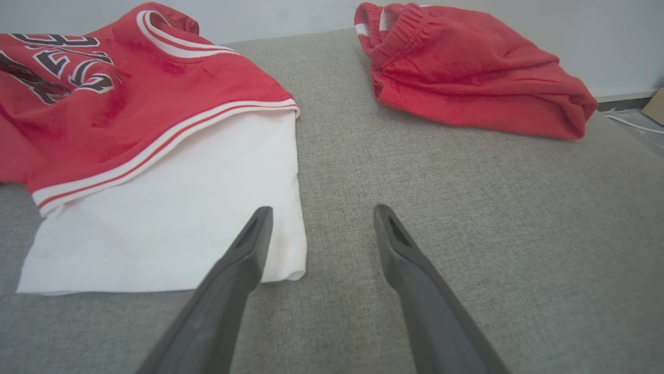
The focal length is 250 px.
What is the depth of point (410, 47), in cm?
15.6
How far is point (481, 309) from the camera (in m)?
0.106
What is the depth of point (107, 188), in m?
0.142
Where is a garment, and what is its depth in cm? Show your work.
Pixel: (459, 71)
Opposite edges: (368, 56), (581, 82)
Span in the image = √((581 − 368)² + (82 − 56)²) = 215 px
Real span ≈ 13.4 cm
Distance from the camera = focal length × real span / span in the image = 250 × 13.4 / 215 = 15.6 cm
